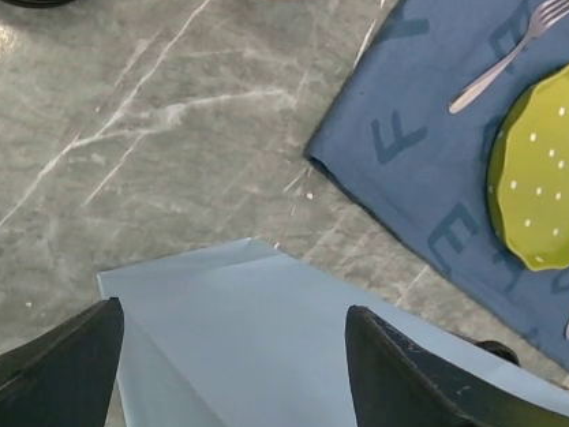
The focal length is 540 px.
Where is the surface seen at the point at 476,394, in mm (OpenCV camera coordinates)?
(31, 29, 85)

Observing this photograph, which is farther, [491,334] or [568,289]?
[568,289]

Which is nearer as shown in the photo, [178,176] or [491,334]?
[178,176]

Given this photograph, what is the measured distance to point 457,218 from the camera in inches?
19.16

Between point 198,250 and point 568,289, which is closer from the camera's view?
point 198,250

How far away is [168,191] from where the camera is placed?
35.0 cm

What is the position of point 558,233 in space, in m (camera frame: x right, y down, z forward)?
(0.278, 0.021, 0.556)

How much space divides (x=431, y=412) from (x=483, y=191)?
45.0 cm

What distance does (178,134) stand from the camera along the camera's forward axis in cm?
34.7

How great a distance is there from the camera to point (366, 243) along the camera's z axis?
1.455 ft

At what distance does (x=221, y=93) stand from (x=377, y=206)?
6.15 inches

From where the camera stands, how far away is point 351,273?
0.44 m

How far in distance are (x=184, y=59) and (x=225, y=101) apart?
0.04 meters

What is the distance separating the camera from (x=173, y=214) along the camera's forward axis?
0.35 meters

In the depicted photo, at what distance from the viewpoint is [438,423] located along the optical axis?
0.07 m

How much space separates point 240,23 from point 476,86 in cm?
22.0

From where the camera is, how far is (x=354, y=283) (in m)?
0.44

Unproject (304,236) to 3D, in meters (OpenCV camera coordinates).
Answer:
(0.015, 0.018, 0.412)

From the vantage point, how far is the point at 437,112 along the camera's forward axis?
44.7cm

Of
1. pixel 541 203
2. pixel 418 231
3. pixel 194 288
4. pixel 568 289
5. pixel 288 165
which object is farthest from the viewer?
pixel 568 289

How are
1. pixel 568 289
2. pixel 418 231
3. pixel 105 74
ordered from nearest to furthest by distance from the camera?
pixel 105 74, pixel 418 231, pixel 568 289

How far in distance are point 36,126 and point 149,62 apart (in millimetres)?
78

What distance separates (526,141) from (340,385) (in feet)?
1.25
